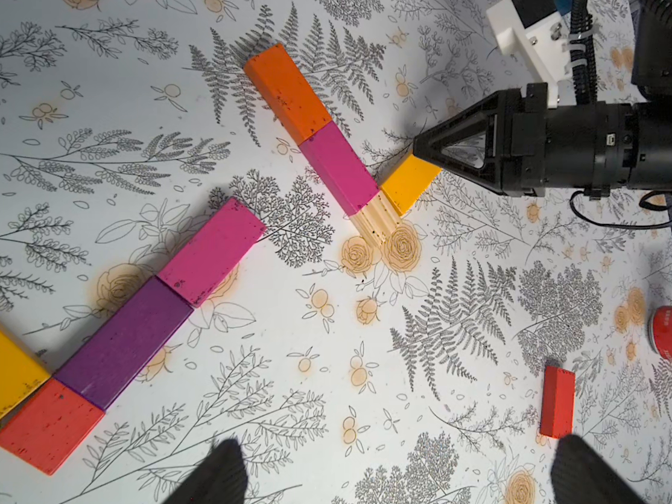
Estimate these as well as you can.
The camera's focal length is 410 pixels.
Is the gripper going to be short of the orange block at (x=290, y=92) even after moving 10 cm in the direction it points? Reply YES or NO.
YES
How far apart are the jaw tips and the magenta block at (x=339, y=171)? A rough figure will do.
22 cm
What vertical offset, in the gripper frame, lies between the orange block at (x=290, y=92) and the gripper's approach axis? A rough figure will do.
up 4 cm
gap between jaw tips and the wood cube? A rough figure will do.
22 cm
